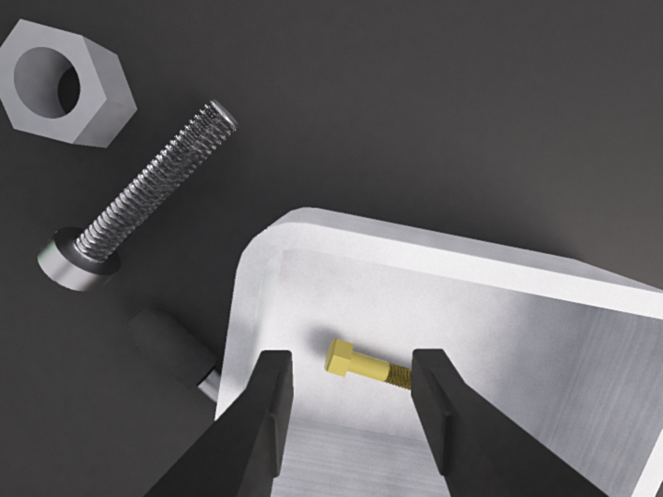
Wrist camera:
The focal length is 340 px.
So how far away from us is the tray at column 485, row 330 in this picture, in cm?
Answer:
13.6
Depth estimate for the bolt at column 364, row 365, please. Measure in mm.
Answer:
129
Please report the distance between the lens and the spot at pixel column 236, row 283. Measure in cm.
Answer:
9.1
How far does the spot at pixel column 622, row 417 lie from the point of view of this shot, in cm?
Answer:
11.0
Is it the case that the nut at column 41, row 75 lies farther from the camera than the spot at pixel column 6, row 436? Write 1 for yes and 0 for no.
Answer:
0
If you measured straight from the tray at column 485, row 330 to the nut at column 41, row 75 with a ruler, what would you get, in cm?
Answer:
18.3
